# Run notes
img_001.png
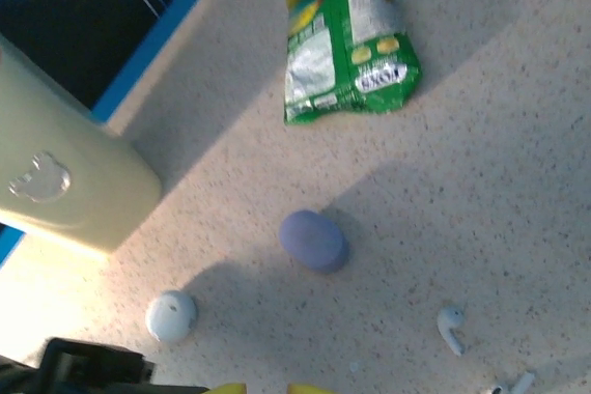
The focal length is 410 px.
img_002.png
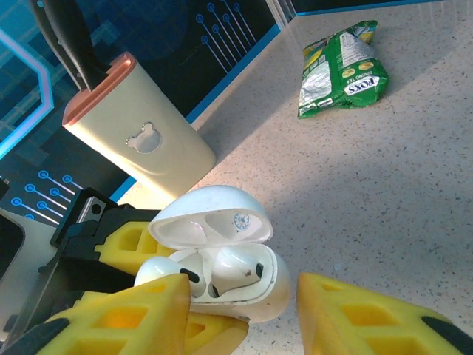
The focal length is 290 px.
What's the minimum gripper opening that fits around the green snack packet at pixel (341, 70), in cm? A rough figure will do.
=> ~12 centimeters
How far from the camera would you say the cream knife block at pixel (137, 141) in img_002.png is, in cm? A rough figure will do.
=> ~41 centimeters
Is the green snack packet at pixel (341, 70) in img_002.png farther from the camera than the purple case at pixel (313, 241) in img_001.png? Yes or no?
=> yes
